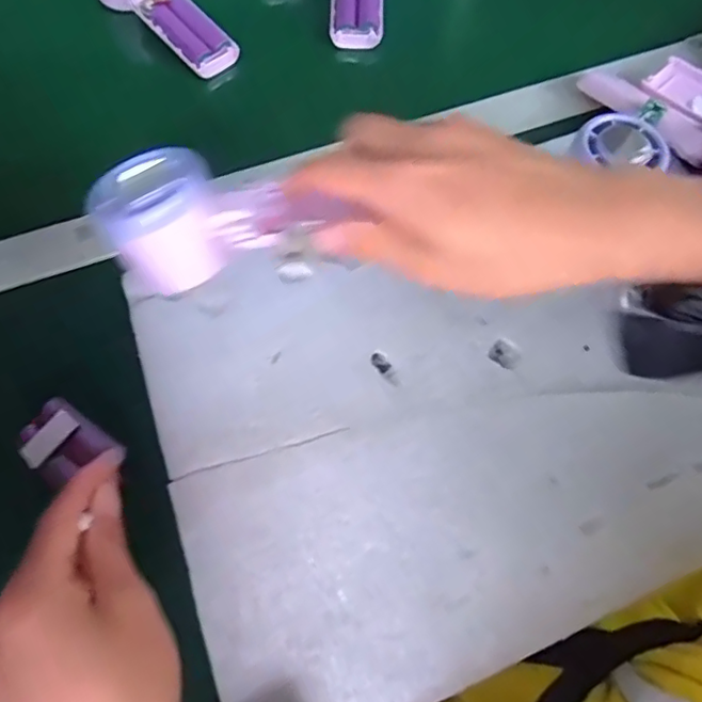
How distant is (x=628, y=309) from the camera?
0.282m

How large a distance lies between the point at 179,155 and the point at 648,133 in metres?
0.288

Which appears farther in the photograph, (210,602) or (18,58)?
(18,58)

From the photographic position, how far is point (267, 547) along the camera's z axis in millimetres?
330

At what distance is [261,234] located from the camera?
0.288m

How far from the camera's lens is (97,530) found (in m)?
0.263

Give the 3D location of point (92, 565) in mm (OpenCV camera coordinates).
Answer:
(-108, 88, 252)

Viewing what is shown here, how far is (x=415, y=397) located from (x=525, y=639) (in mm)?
133

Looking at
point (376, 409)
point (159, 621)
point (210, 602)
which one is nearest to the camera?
point (159, 621)

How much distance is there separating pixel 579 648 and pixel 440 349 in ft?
0.697

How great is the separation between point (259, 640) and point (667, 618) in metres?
0.263

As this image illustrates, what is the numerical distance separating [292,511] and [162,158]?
0.653 feet

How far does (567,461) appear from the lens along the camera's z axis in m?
0.352

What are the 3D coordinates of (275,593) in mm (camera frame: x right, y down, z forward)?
(-40, 124, 323)

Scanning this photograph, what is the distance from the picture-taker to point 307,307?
1.229 ft

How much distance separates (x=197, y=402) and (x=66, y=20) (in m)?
0.471

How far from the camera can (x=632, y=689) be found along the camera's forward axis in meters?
0.336

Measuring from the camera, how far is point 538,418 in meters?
0.359

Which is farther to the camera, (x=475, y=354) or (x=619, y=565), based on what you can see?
(x=475, y=354)

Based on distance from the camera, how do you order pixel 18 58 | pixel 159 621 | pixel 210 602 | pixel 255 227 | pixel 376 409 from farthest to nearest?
pixel 18 58, pixel 376 409, pixel 210 602, pixel 255 227, pixel 159 621

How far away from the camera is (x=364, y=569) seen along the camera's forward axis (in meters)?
0.329

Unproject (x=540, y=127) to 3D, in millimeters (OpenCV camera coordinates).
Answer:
(149, -178, 472)

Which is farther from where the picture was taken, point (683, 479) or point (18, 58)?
point (18, 58)
